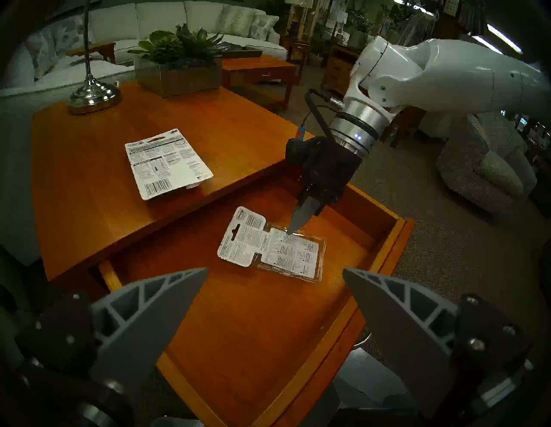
Question: Depth of the blister pack at (268, 248) from the viewer?
Answer: The z-distance from the camera to the blister pack at (268, 248) is 357 millimetres.

Question: Distance from camera: which is greater, the spot at (178, 364) or the spot at (411, 326)?
Answer: For the spot at (178, 364) versus the spot at (411, 326), the deeper object is the spot at (178, 364).

Question: Estimate how far from the lens the spot at (330, 178) is.
Answer: The distance from the camera to the spot at (330, 178) is 306 millimetres.

Question: Is the spot at (146, 220) more remote from the camera than the spot at (285, 283)?
Answer: Nope.

Question: Estimate the distance that separates the blister pack at (268, 248) and the spot at (411, 326).
Answer: Between the blister pack at (268, 248) and the spot at (411, 326), the distance is 302 millimetres.

